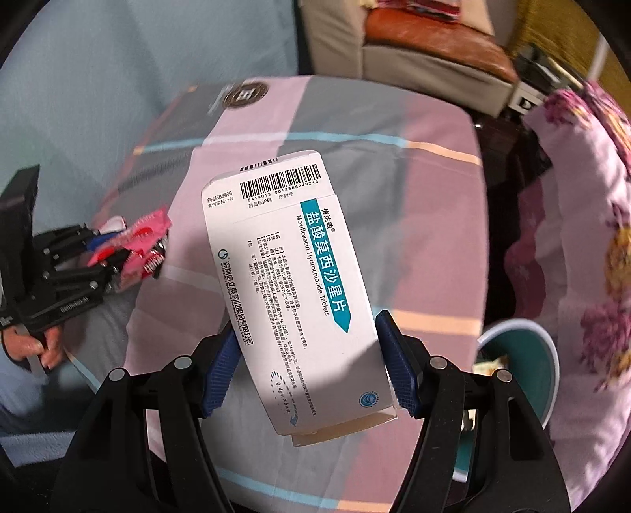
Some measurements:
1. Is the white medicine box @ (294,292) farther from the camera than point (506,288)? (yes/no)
no
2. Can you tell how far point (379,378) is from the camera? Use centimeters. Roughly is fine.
10 centimeters
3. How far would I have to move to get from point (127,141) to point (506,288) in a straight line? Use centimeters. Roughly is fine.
113 centimeters
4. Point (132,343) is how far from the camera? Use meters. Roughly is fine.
0.23 meters
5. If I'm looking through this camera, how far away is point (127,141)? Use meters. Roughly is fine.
0.36 meters
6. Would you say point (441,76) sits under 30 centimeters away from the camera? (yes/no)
no
